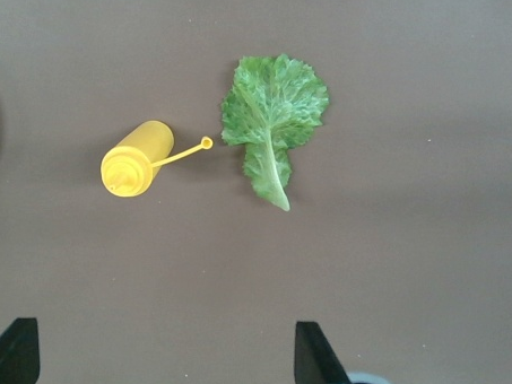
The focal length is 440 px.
From the camera's view, to reach the yellow bottle, which way must the lettuce travel horizontally? -> Left
To place the lettuce at the yellow bottle, would a person move it down or up in the picture? -> Down
